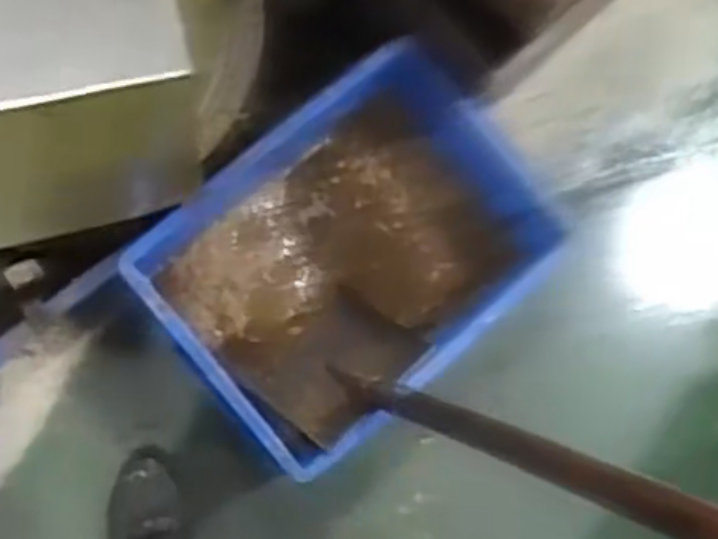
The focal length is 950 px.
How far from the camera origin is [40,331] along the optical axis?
1233 mm

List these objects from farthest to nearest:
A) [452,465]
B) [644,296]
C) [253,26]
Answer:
[644,296] > [452,465] > [253,26]

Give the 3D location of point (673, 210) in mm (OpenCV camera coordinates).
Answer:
(479, -89, 1460)

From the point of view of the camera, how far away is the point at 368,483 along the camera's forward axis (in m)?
1.326

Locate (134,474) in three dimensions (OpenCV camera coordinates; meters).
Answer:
(-0.283, 0.258, 1.200)

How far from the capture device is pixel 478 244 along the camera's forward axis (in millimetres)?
1292

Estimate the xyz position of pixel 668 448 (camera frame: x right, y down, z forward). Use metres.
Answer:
(0.429, 0.248, 1.328)

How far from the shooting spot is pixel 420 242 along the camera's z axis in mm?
1325

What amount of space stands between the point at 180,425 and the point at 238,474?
0.106 meters

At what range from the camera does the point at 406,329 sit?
4.315 ft

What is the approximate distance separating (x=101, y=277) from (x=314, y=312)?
0.937 ft

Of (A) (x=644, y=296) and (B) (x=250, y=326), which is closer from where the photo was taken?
(B) (x=250, y=326)

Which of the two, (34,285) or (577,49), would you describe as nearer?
(34,285)

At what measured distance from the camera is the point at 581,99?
4.903ft

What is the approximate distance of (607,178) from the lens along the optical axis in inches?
53.44

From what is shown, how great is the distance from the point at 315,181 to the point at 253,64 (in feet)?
0.626

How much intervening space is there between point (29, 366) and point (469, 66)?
2.284 ft

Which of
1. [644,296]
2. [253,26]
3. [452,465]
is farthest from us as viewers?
[644,296]

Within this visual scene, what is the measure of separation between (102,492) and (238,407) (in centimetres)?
29.4

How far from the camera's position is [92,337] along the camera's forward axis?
4.117 ft

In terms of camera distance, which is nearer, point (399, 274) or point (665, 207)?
point (399, 274)

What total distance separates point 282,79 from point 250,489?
0.590 m

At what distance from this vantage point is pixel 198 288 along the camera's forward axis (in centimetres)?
124.9
